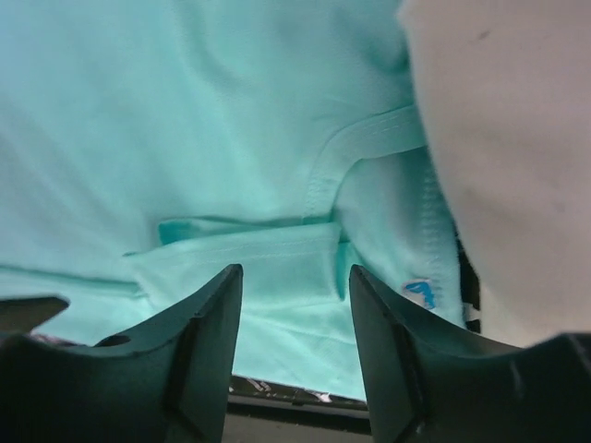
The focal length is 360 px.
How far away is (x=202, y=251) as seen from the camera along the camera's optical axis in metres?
0.220

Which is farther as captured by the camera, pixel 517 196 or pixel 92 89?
pixel 92 89

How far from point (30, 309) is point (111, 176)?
0.318 ft

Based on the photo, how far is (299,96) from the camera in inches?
5.96

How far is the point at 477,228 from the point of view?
11.5 centimetres

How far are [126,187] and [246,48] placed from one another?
0.420 ft

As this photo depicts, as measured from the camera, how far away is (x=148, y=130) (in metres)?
0.195

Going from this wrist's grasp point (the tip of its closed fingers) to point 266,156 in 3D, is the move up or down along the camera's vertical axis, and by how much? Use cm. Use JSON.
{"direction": "up", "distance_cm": 5.3}

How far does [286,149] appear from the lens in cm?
17.1

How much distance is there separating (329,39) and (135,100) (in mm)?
110

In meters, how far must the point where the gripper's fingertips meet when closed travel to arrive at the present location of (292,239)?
0.049

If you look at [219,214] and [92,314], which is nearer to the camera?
[219,214]

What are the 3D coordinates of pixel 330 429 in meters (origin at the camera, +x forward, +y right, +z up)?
(0.324, 0.028, -0.185)

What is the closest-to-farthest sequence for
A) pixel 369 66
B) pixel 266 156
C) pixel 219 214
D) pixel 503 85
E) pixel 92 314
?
1. pixel 503 85
2. pixel 369 66
3. pixel 266 156
4. pixel 219 214
5. pixel 92 314

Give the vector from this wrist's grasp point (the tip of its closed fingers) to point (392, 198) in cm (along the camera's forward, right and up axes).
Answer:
(1.2, 4.4, 3.1)

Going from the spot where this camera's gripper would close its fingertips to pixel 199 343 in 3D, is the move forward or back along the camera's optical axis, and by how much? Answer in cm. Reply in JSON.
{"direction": "back", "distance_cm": 6.4}

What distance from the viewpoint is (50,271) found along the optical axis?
331mm

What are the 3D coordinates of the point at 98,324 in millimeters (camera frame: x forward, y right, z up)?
(350, -196, -97)

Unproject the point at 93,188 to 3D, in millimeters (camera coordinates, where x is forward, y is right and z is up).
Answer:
(240, -137, 25)

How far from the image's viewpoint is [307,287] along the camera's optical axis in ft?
0.690

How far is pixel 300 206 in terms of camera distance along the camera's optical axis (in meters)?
0.188

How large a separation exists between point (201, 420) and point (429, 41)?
0.351 feet

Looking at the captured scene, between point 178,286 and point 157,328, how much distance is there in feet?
0.553

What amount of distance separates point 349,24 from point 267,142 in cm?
6.4

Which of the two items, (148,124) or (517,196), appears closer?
(517,196)

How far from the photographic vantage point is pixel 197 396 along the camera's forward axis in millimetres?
84

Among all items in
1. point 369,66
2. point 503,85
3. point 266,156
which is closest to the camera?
point 503,85
